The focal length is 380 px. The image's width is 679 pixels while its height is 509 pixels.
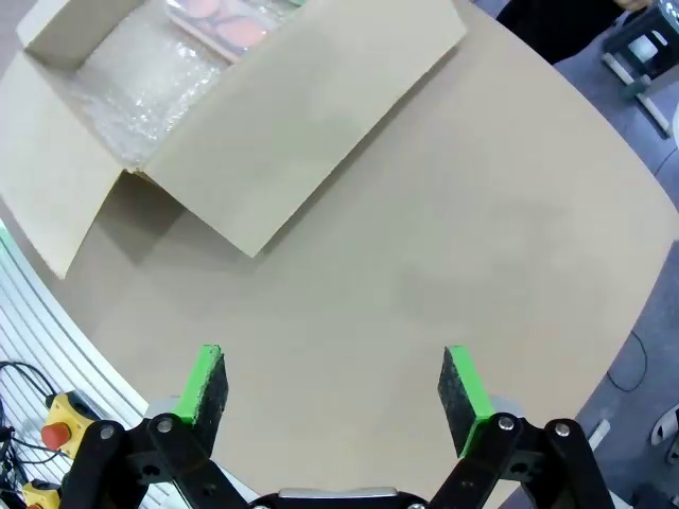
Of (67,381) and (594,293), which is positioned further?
(67,381)

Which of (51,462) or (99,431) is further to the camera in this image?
(51,462)

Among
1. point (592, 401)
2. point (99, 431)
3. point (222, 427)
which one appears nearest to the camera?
point (99, 431)

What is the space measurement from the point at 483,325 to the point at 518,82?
0.919 feet

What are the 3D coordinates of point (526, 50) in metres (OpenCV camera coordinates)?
(0.229, -0.259, 0.382)

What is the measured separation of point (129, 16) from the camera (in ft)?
1.204

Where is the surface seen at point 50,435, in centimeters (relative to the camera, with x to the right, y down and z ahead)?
(-41.5, 24.9, 39.6)

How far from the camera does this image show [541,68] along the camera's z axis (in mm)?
381

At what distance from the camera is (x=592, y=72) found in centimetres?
126.2

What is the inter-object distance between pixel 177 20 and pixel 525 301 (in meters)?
0.508

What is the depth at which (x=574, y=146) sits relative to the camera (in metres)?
0.378

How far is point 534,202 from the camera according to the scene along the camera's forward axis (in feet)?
1.228

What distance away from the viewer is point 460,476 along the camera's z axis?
0.074 meters

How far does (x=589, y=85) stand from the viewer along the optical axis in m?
1.264

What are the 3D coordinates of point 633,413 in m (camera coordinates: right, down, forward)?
(1.269, 0.654, 1.216)

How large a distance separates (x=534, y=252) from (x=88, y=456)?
16.01 inches

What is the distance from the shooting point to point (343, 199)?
371 mm

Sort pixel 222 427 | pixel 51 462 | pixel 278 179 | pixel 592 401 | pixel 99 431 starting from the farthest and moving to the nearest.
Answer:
1. pixel 592 401
2. pixel 51 462
3. pixel 222 427
4. pixel 278 179
5. pixel 99 431

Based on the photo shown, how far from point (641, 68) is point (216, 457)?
6.694 ft

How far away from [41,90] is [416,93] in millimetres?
387

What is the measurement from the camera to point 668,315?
1.240 meters

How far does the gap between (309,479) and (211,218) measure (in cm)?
28.1

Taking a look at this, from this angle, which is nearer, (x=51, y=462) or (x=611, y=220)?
(x=611, y=220)
